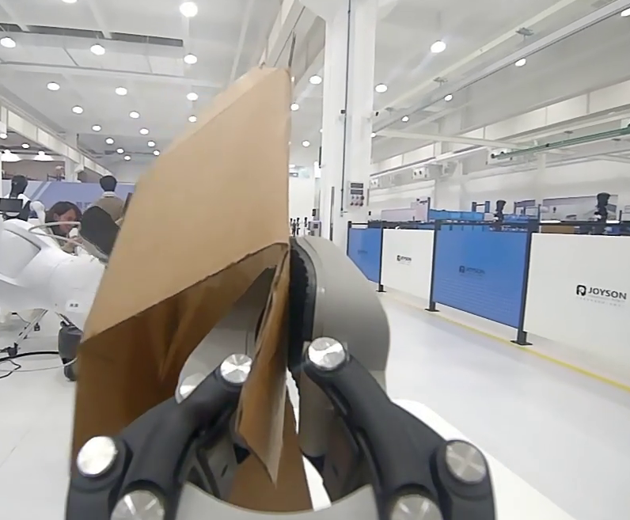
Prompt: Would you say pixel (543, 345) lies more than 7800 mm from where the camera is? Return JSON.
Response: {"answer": false}

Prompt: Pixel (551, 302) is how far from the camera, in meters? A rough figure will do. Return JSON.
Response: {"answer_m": 3.63}

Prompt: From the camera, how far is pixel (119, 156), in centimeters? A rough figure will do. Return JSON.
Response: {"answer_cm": 710}

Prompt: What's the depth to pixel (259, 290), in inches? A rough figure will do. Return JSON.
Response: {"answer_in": 4}

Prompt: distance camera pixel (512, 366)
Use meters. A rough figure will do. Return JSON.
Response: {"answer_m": 3.34}

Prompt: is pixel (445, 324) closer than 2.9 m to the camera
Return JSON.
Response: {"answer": false}

